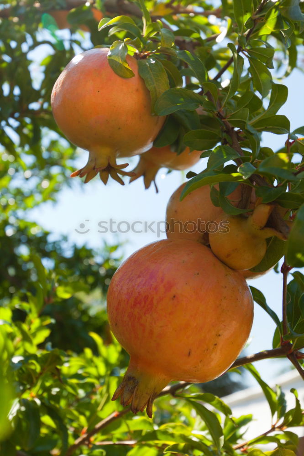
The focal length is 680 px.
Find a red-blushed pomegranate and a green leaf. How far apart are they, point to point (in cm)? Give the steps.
Red-blushed pomegranate: at (175, 318), depth ≈ 42.7 cm
Green leaf: at (235, 73), depth ≈ 48.6 cm
Difference in the image plane ≈ 17.3 cm
Depth difference = 48.6 − 42.7 = 5.9 cm
Total distance = √(difference in the image plane² + depth difference²) = √(17.3² + 5.9²) = 18.3 cm
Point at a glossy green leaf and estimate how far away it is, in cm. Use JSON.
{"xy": [209, 180], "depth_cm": 42.0}
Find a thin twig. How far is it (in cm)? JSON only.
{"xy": [284, 297], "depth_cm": 47.5}
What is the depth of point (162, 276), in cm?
43.6
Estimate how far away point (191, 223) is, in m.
0.502
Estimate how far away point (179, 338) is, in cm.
42.9
